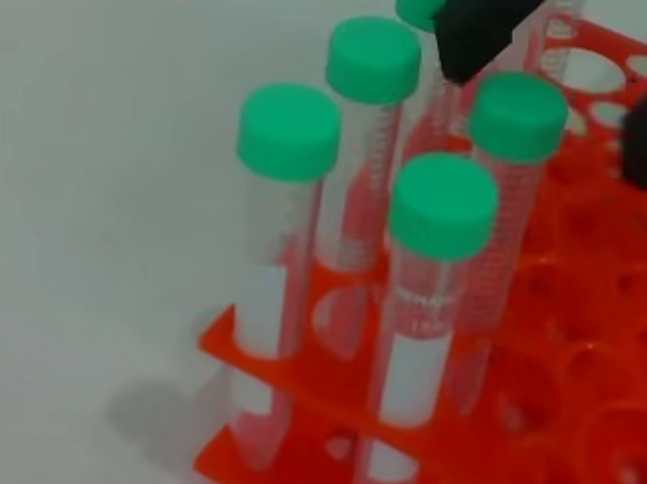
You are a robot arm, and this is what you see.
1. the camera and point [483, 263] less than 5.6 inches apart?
No
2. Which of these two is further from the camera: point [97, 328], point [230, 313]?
Point [97, 328]
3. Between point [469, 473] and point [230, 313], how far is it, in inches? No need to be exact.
About 3 inches
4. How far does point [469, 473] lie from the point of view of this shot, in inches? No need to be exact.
About 10 inches
